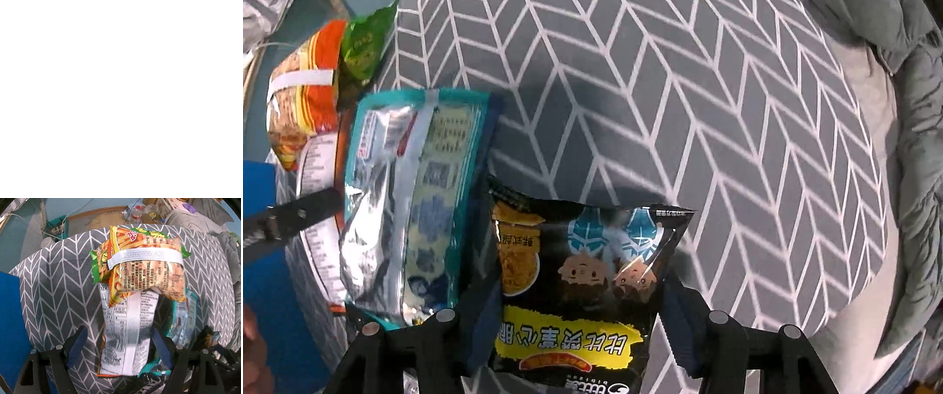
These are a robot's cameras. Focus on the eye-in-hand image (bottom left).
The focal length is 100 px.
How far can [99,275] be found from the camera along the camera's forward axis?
106mm

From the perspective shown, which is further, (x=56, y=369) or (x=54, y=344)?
(x=54, y=344)

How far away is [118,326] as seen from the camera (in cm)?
10.1

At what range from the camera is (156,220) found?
2.279 ft

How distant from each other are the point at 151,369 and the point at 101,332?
0.094 metres

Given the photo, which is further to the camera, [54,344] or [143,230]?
[54,344]

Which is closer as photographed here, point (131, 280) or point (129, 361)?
point (131, 280)

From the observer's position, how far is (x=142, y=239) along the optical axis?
0.210 feet

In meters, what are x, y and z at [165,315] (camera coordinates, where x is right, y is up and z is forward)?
(0.074, -0.031, 0.151)

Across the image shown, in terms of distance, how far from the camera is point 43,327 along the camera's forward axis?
134 mm

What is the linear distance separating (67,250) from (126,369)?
205 millimetres

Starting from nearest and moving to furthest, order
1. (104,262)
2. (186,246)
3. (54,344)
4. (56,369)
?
1. (56,369)
2. (104,262)
3. (54,344)
4. (186,246)

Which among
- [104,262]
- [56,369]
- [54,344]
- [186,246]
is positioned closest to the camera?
[56,369]

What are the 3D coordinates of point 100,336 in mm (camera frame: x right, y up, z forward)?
(-31, -62, 142)

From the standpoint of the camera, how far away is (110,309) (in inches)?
4.10

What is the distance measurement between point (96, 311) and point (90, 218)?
1.237 metres

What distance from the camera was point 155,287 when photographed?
7.1 centimetres

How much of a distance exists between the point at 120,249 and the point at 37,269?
0.174 meters

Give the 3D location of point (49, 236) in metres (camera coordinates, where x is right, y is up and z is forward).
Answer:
(-0.754, 0.654, 0.733)

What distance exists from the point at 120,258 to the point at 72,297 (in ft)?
0.350

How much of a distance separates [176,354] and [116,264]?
86mm

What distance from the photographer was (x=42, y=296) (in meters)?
0.138

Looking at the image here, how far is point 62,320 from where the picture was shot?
0.455 ft
